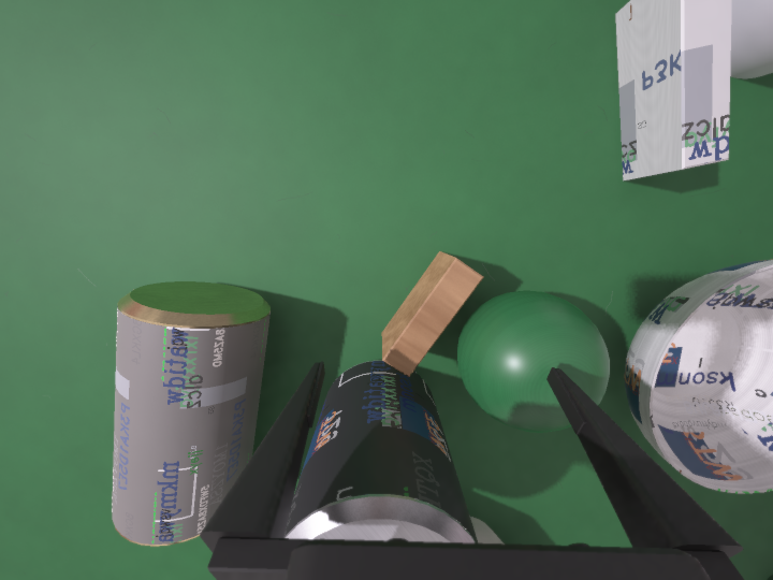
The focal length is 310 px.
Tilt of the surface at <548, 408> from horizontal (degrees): 16°
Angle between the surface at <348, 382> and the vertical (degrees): 0°
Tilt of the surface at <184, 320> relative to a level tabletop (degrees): 46°
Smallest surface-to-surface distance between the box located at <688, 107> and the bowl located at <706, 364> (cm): 5 centimetres
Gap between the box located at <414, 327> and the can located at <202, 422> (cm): 6 centimetres
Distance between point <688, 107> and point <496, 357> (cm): 14 centimetres
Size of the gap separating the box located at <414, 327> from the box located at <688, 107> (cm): 11 centimetres
